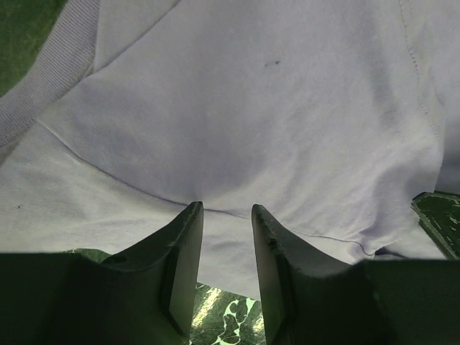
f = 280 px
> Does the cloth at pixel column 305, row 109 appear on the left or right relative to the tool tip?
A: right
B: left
A
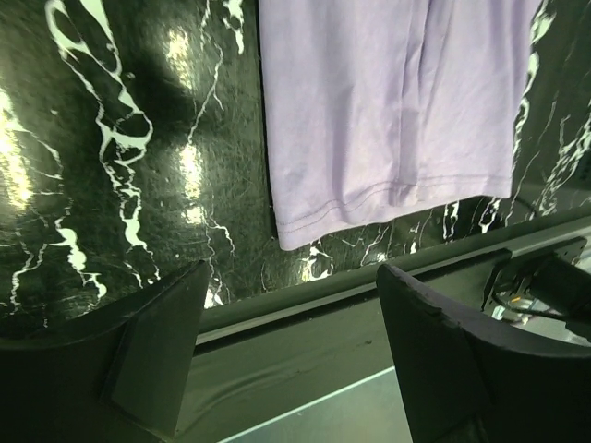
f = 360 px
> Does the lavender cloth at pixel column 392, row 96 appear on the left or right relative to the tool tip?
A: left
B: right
B
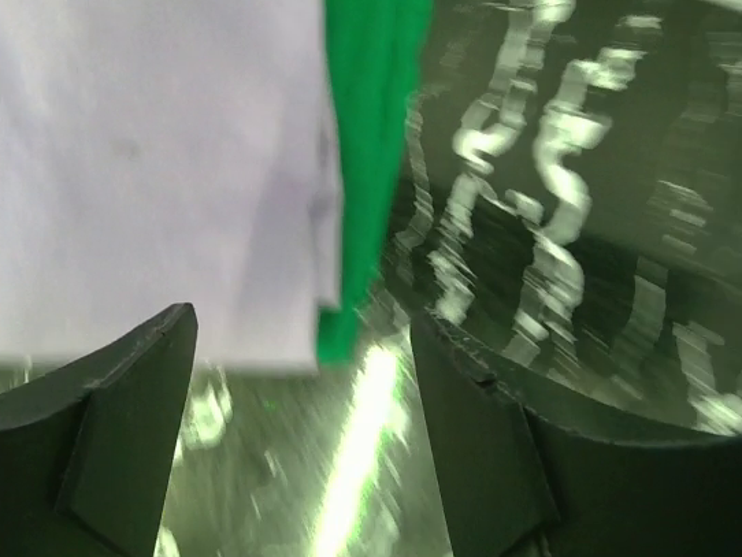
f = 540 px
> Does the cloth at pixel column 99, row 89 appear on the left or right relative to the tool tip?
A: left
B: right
A
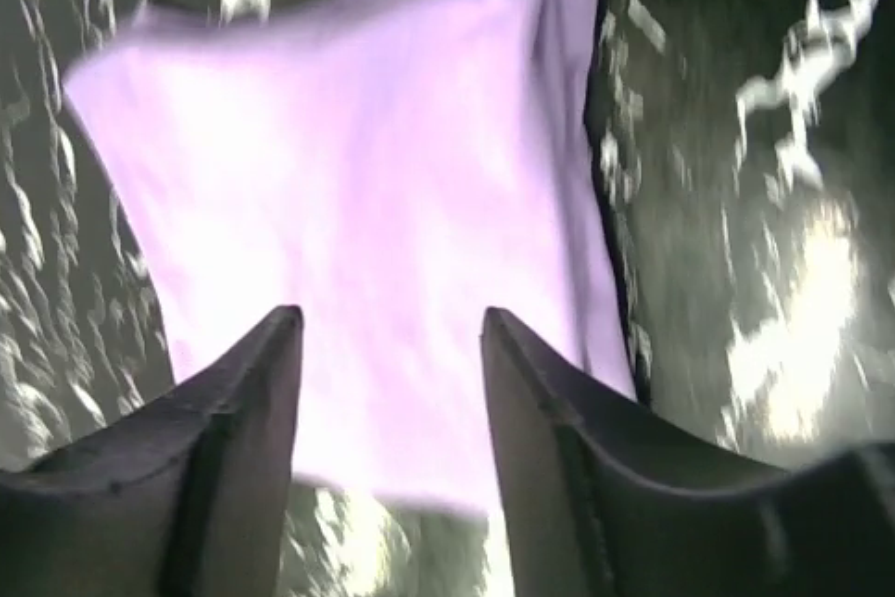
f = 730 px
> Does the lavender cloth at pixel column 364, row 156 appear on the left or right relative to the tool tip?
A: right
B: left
B
